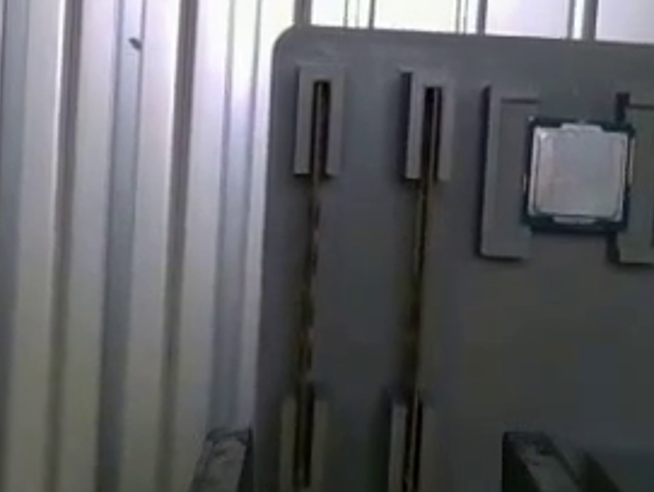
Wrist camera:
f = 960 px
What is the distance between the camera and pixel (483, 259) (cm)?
33.3cm

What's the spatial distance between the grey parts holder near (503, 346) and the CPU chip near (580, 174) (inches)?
2.6in

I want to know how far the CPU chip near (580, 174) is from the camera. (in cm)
31.9cm

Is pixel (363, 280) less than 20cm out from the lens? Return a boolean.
False

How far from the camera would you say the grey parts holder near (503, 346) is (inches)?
13.3in

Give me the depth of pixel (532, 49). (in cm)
32.4cm

